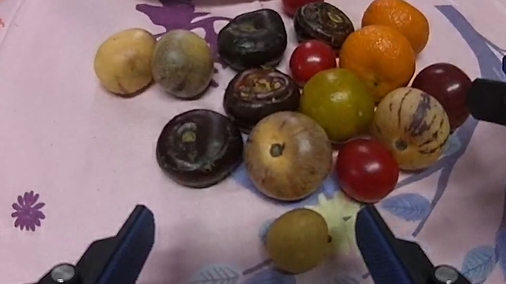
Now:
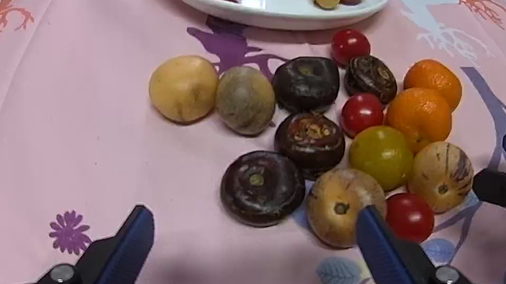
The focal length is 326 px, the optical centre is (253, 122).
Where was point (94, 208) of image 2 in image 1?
[49, 185]
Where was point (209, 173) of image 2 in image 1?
[148, 139]
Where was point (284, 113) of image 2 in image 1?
[230, 72]
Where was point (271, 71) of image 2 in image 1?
[216, 32]
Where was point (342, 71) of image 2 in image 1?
[290, 21]
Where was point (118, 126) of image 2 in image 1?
[70, 107]
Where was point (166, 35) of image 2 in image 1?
[118, 16]
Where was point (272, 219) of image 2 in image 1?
[207, 177]
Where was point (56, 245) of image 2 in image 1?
[16, 224]
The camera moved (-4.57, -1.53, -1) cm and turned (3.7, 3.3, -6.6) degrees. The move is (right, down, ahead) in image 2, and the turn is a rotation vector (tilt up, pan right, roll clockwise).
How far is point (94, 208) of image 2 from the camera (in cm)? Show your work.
Same point in image 1: (49, 185)
Lens distortion: too large to triangulate
Depth by eye ≈ 16.4 cm
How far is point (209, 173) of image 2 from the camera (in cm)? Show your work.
Same point in image 1: (148, 139)
Lens distortion: small
Corrected for the turn = (148, 139) rotated by (-3.7, -3.3, 6.6) degrees = (124, 147)
Parallax in x = 124 − 209 = -85 px
Pixels from centre = 124 − 253 = -129 px
Depth = (focal length × move right − pixels from centre × move ahead) / parallax = (326 × (-4.57) − (-129) × (-1)) / (-85) = (-1489.82 − 129) / (-85) = -1618.82 / (-85) = 19.0 cm
